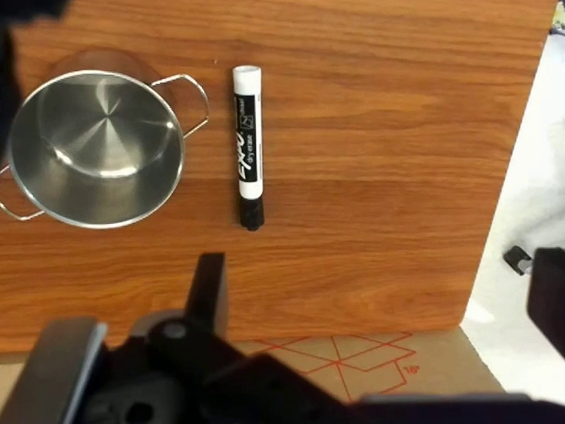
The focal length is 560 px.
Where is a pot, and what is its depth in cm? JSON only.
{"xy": [99, 158], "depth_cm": 38.0}
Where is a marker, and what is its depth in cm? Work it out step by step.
Location: (249, 146)
Edges: (247, 65), (249, 230)
Span in the image = √((249 - 247)² + (230 - 65)²) = 165 px
True span ≈ 11.8 cm
Distance from the camera = focal length × true span / span in the image = 560 × 11.8 / 165 = 40.0 cm
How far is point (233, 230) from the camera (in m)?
0.428
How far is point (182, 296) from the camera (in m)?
0.446
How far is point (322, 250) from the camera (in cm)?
44.9
